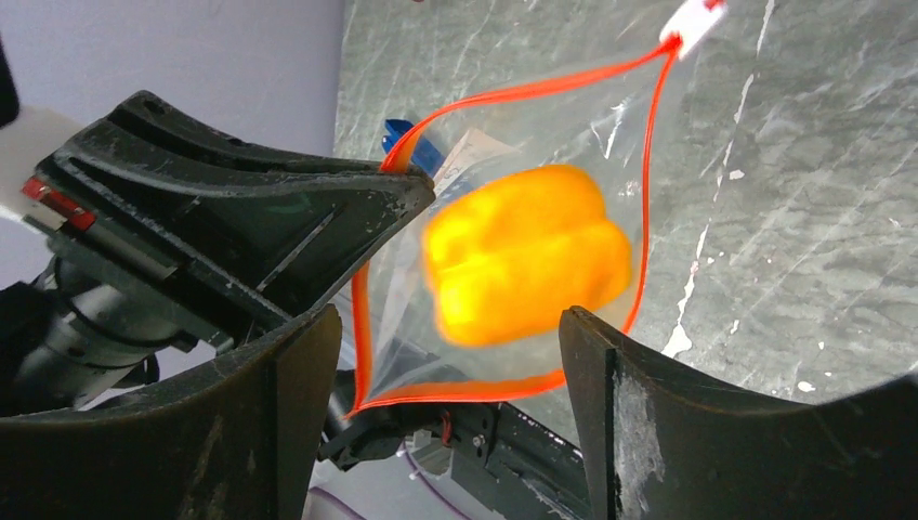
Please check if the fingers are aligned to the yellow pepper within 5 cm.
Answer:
yes
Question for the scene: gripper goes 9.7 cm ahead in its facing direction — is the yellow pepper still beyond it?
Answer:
no
